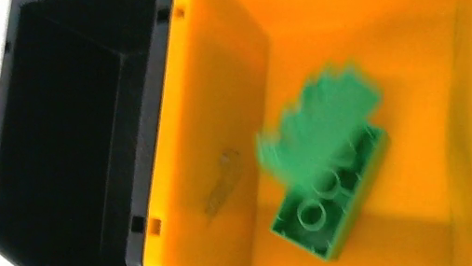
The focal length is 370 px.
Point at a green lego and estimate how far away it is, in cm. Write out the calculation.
Pixel: (315, 219)
Opposite edges: (302, 246), (351, 141)
Size in the image = √((351 − 302)² + (246 − 141)²) = 116 px
True size ≈ 5.3 cm
Depth = focal length × true size / size in the image = 370 × 5.3 / 116 = 16.9 cm
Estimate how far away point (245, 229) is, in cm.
19.6
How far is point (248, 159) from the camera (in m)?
0.196
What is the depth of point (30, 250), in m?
0.215
